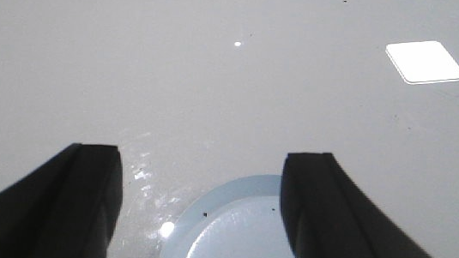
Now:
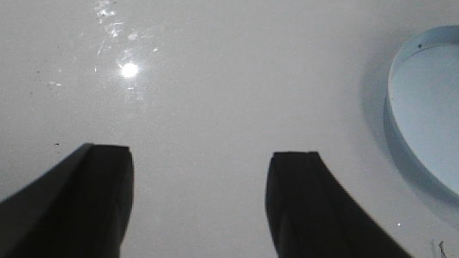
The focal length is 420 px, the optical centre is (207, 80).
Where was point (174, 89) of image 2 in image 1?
[209, 257]
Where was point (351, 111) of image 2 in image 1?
out of view
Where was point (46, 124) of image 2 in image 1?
out of view
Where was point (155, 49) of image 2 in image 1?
[185, 212]
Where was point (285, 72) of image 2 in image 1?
hidden
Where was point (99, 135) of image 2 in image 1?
out of view
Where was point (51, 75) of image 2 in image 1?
hidden
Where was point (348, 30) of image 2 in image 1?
[389, 165]
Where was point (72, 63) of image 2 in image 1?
hidden
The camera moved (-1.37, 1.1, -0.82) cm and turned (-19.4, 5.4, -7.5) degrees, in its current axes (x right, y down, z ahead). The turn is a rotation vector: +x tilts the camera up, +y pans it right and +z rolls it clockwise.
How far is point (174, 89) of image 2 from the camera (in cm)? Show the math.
Match in image 1: (209, 257)
Lens distortion: small
With the camera's turn undone = (209, 257) rotated by (19.4, -5.4, 7.5) degrees = (158, 103)
Disparity in x = 158 − 174 = -16 px
Pixels from centre = 158 − 207 = -49 px
Depth = (focal length × move right − pixels from centre × move ahead) ÷ disparity = (420 × (-1.37) − (-49) × (-0.82)) ÷ (-16) = (-575.4 − 40.18) ÷ (-16) = -615.58 ÷ (-16) = 38.5 cm
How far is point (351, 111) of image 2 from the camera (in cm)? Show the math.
Match in image 1: out of view, so can't triangulate
Estimated depth ≈ 38.5 cm
